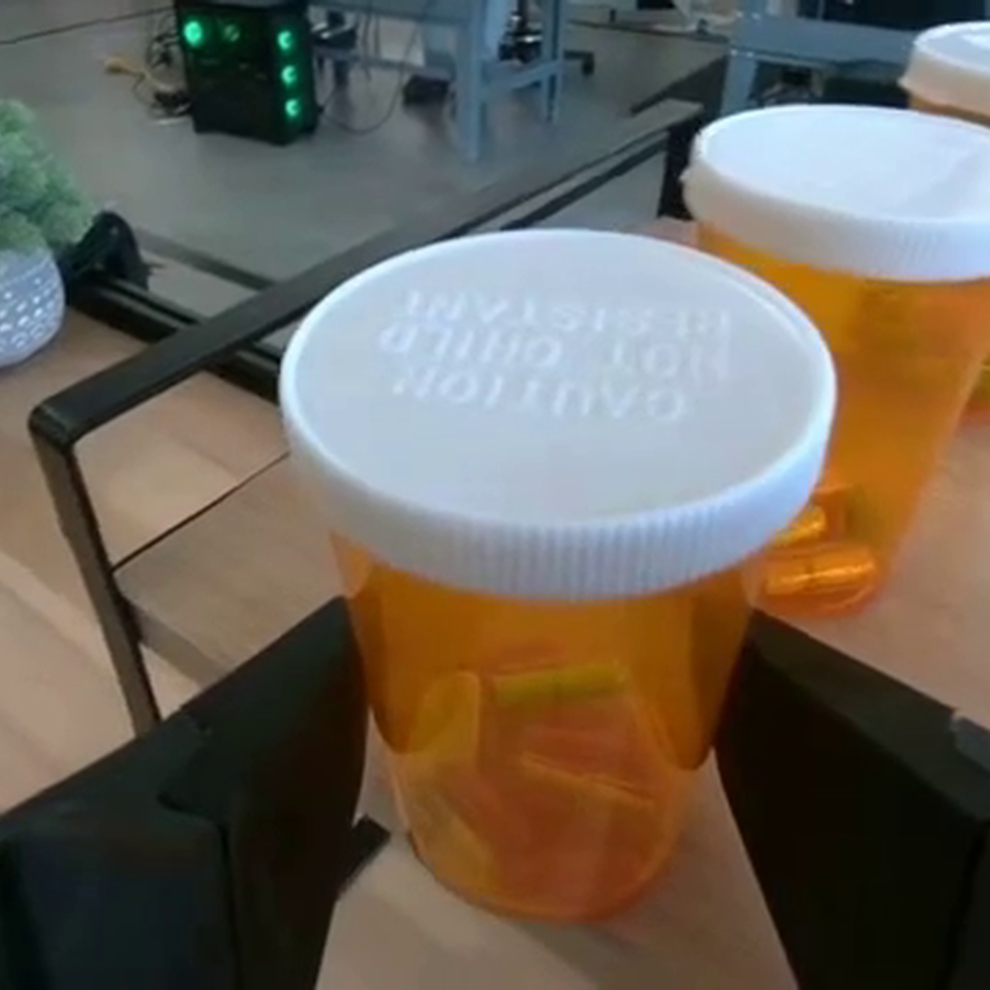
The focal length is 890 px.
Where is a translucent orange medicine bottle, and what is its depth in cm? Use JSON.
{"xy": [556, 389], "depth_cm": 7.4}
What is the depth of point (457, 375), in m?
0.076
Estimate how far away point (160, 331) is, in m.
0.494
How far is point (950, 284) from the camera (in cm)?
10.5
